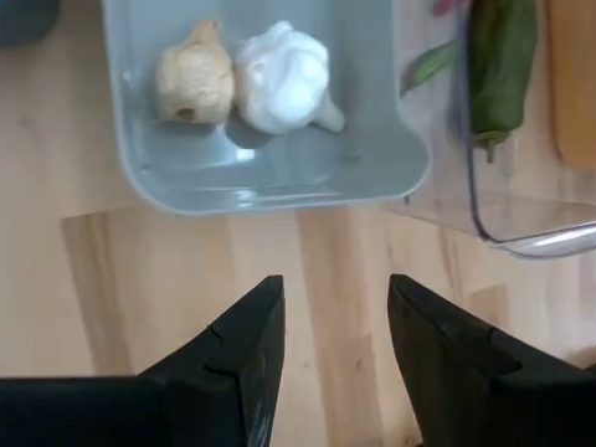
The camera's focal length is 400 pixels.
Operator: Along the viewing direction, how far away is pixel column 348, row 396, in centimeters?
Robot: Close to 28.0 centimeters.
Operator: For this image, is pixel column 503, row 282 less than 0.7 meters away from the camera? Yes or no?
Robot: yes
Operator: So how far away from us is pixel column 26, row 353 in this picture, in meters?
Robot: 0.206 meters.
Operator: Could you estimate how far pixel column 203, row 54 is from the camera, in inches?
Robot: Maybe 7.5 inches.
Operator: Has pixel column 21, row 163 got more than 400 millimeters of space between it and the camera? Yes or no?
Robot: no
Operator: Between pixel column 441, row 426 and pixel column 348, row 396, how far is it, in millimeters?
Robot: About 221 millimeters.
